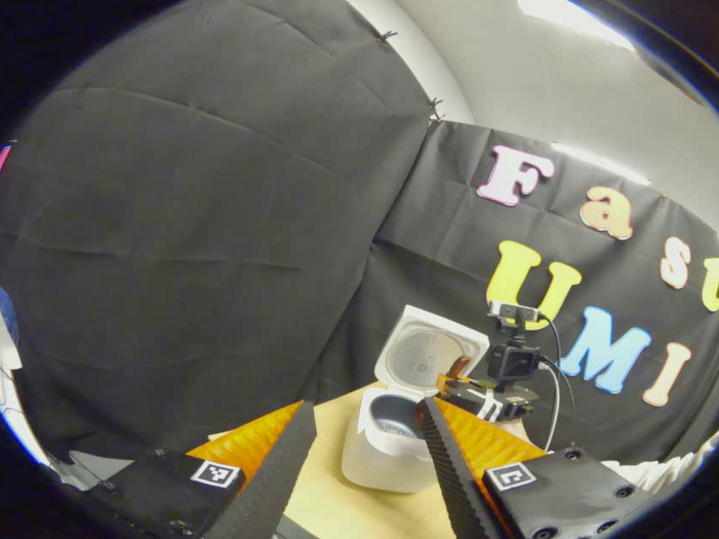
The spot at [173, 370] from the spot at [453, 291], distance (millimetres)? 1086
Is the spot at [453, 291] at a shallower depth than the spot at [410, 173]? Yes
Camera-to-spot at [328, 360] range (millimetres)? 1273
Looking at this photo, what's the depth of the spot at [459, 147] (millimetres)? 1177
